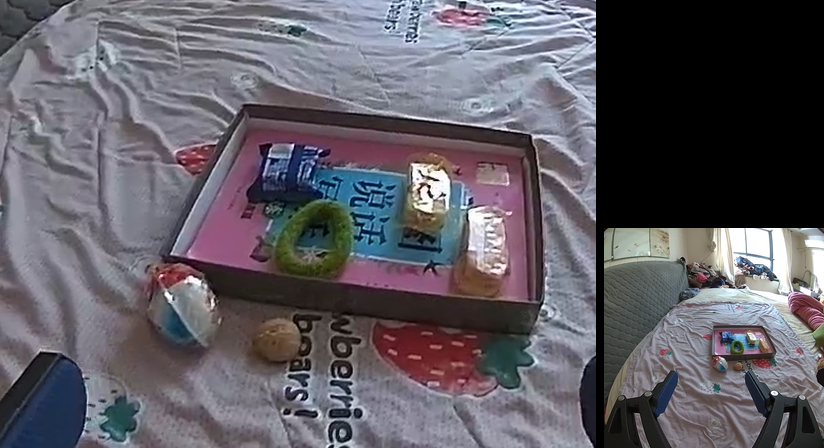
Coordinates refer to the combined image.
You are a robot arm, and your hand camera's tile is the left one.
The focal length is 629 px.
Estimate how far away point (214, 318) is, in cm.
44.8
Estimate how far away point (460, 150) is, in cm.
63.8
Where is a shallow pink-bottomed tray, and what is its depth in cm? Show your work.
Position in the image: (196, 223)
Edge pixels: (198, 192), (543, 239)
Size in pixels = sqrt((543 - 198)^2 + (239 - 192)^2) = 348 px
Physical size ≈ 31.5 cm
Distance from the camera = focal length * physical size / size in pixels = 629 * 31.5 / 348 = 56.9 cm
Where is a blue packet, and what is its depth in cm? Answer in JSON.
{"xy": [288, 172], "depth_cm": 58.1}
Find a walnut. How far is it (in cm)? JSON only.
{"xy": [278, 341], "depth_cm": 44.4}
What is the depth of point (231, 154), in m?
0.62
